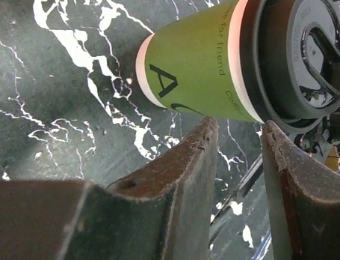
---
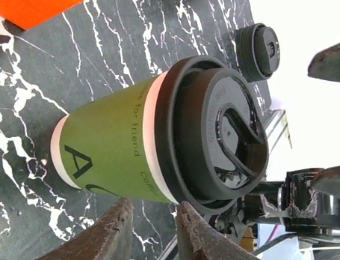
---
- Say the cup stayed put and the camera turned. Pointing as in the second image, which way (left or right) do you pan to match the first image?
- Left.
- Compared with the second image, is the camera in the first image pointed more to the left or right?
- Left.
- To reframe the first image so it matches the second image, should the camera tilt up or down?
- Up.
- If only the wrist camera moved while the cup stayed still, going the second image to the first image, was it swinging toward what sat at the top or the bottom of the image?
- The bottom.
